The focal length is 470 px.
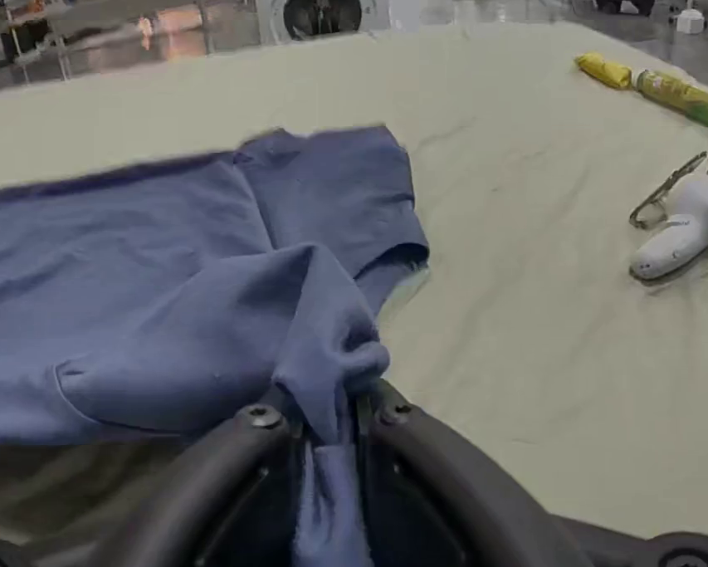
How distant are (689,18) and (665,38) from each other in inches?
20.10

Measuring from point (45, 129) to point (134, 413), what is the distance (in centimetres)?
74.8

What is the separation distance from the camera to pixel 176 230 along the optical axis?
0.448m

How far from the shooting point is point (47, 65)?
403.9cm

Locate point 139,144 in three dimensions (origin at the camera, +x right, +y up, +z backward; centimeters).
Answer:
(-31.6, 19.3, -62.3)

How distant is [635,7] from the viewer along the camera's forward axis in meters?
3.595

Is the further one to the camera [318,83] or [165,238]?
[318,83]

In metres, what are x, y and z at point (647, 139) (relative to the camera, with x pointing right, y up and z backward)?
(0.395, 0.171, -0.531)

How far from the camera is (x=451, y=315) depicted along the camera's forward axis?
0.354m

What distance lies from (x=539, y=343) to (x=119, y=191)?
1.573 feet

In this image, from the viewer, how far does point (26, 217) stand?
1.588 feet

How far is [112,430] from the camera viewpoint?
240mm

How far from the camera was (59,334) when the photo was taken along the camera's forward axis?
1.125 feet

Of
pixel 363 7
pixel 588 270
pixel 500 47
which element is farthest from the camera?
pixel 363 7

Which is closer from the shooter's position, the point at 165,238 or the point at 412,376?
the point at 412,376

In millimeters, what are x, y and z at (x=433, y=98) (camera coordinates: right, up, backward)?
(123, 275, -664)

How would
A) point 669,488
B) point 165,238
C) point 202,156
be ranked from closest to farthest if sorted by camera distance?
point 669,488 < point 165,238 < point 202,156

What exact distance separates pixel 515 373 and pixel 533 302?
2.79 inches

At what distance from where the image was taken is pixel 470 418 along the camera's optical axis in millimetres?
289

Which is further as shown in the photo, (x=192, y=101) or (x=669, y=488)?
(x=192, y=101)

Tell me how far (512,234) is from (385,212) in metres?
0.119

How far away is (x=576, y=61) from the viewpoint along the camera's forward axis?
0.726 m

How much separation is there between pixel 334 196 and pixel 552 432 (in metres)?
0.294
